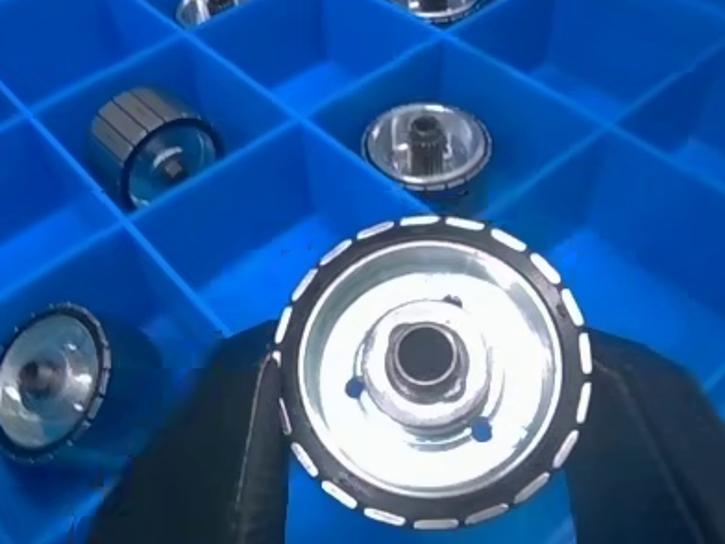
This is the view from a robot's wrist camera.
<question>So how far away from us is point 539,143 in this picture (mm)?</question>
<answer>Looks like 198 mm.</answer>
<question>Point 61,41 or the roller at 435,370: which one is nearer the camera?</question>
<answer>The roller at 435,370 is in front.</answer>
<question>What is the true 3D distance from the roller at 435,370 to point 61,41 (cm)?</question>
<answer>They're about 20.6 cm apart.</answer>
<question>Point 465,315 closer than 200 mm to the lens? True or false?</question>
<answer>True.</answer>
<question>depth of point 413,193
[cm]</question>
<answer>18.9 cm.</answer>
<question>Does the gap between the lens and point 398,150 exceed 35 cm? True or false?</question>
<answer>False.</answer>
